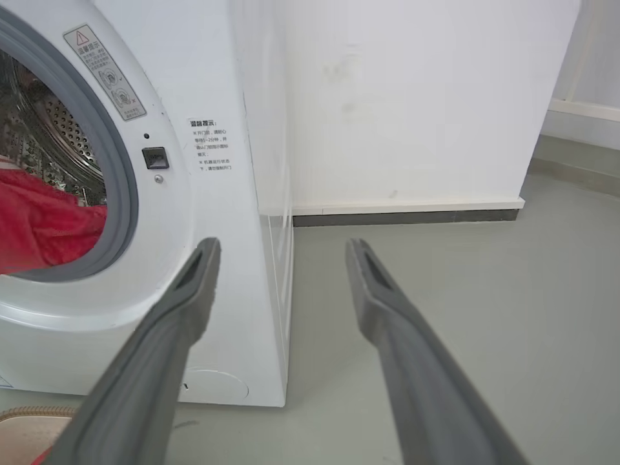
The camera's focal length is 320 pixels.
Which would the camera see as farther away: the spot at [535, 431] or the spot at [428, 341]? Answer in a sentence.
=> Of the spot at [535, 431] and the spot at [428, 341], the camera is farther from the spot at [535, 431].
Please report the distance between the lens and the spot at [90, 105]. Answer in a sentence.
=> The distance between the lens and the spot at [90, 105] is 26.9 centimetres.
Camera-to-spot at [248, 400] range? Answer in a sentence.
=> Seen from the camera, the spot at [248, 400] lies at a depth of 53.7 centimetres.
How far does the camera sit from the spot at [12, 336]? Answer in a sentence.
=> The spot at [12, 336] is at a depth of 44.6 centimetres.
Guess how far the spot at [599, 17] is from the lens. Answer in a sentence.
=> The camera is separated from the spot at [599, 17] by 104.6 centimetres.
